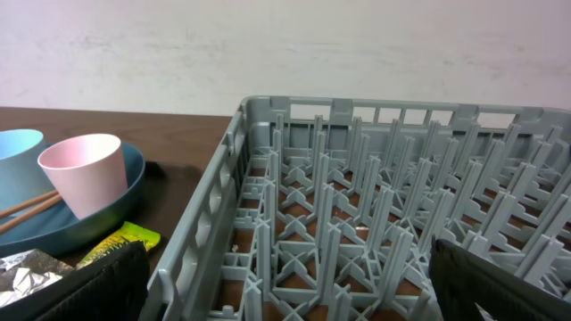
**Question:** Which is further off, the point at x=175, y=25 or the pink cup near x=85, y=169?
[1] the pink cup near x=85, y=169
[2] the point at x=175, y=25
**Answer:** 2

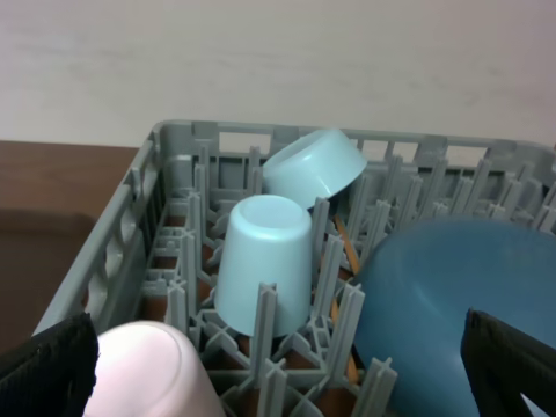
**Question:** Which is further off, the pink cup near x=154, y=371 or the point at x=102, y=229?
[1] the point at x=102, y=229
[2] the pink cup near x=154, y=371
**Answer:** 1

